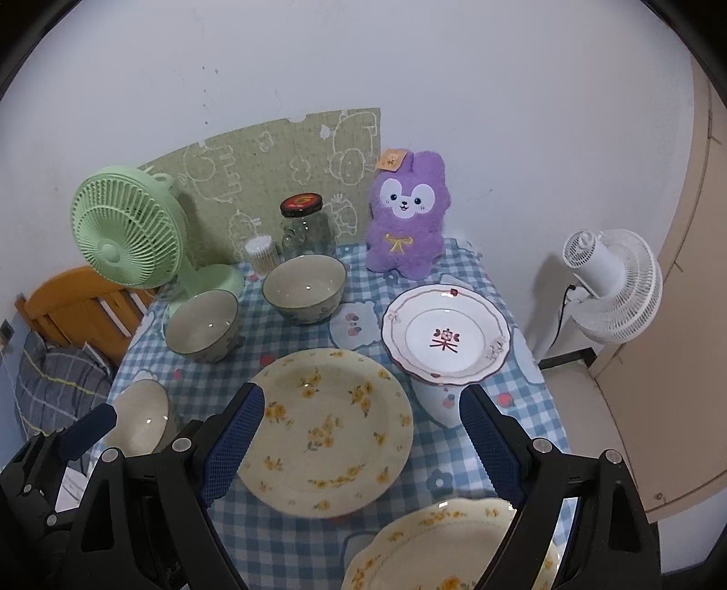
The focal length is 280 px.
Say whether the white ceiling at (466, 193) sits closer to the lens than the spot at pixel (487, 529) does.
not visible
I'm checking: the spot at pixel (575, 238) further than 34 cm from the camera?
yes
If I drew a straight line from the spot at pixel (298, 356) to the spot at pixel (235, 150), how long would it be? Use centimetres.
38.2 cm
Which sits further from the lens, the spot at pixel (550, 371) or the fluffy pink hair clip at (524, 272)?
not found
